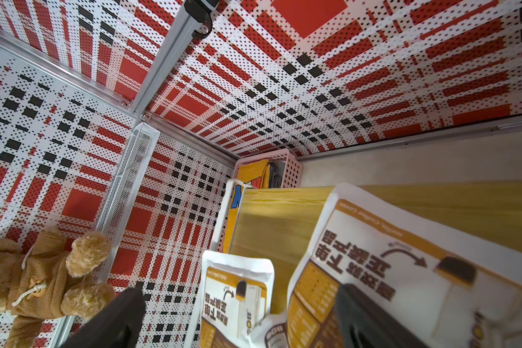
Operator: Still short of the brown bags at pixel (237, 307) after the jaws advance 20 millimeters straight ahead? Write 1 for yes and 0 for no.
Robot: 1
Operator: From the wrist camera's point of view, how high or low is the brown bags at pixel (237, 307) relative to the gripper's aim? No need to be exact. Reply in plain English.
Robot: That's 56 millimeters down, gripper frame.
